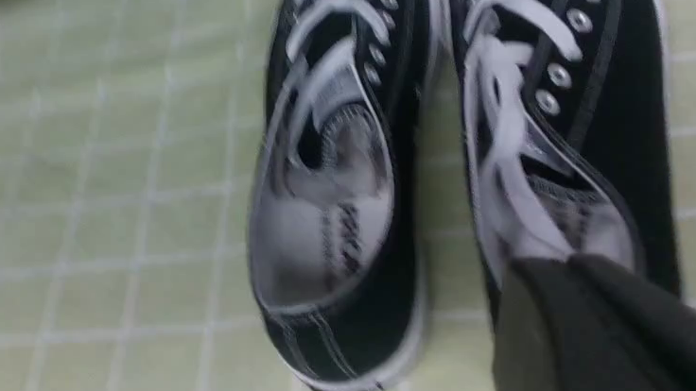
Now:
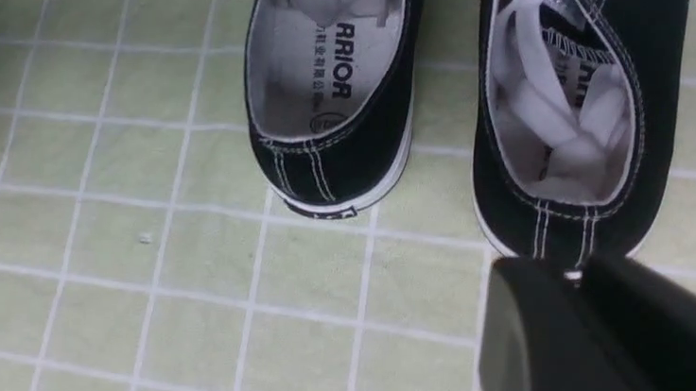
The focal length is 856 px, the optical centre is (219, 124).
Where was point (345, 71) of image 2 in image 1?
[353, 249]
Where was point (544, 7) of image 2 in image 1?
[524, 157]
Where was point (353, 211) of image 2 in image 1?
[381, 388]
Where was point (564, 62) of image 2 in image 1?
[561, 210]
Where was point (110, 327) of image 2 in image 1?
out of view
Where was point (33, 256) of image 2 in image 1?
out of view
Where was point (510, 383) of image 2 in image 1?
on the gripper
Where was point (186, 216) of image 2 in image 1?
out of view
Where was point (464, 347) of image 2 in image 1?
out of view
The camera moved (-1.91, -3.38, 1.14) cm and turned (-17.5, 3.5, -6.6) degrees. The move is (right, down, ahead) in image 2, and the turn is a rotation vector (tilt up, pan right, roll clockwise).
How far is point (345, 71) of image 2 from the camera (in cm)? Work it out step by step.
Same point in image 1: (353, 249)
Lens distortion: small
Without the rotation = (353, 249) rotated by (17.5, -3.5, 6.6) degrees = (300, -2)
Shift in y = -2 - 71 = -73 px
Pixels from centre = -2 - 124 = -126 px
Depth = (focal length × move down - pixels from centre × move ahead) / shift = (856 × (-3.38) - (-126) × 1.14) / (-73) = (-2893.28 - (-143.64)) / (-73) = -2749.64 / (-73) = 37.7 cm
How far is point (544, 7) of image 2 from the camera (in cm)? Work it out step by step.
Same point in image 1: (524, 157)
Lens distortion: small
Without the rotation = (524, 157) rotated by (17.5, -3.5, 6.6) degrees = (483, -75)
Shift in y = -75 - 7 = -82 px
Pixels from centre = -75 - 124 = -199 px
Depth = (focal length × move down - pixels from centre × move ahead) / shift = (856 × (-3.38) - (-199) × 1.14) / (-82) = (-2893.28 - (-226.86)) / (-82) = -2666.42 / (-82) = 32.5 cm
